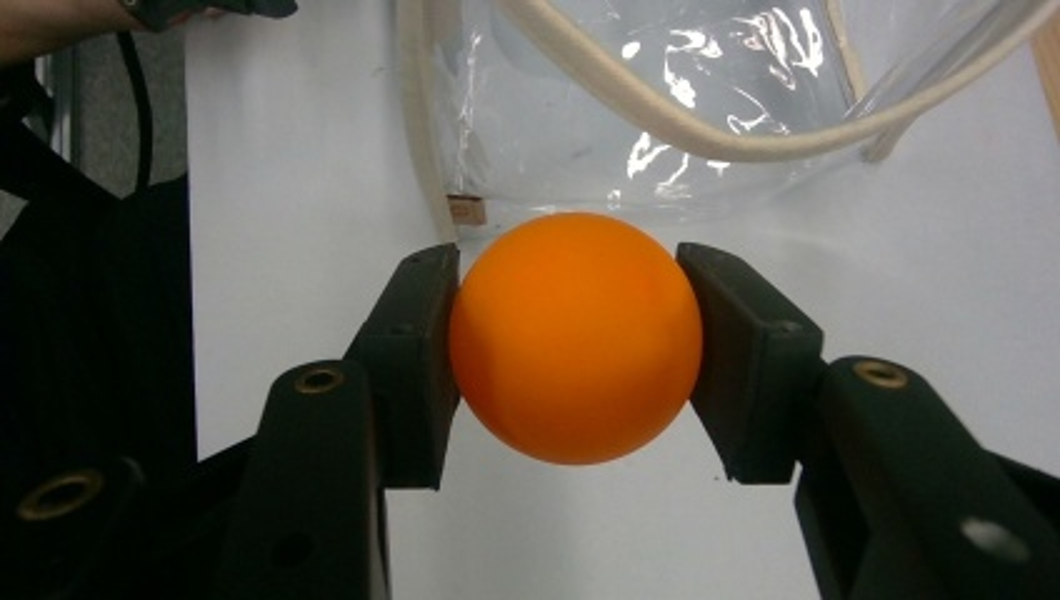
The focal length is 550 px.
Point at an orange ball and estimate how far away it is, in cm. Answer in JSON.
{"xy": [576, 331], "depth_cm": 8.5}
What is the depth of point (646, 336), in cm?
8.6
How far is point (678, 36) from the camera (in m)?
0.315
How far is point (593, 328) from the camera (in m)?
0.085
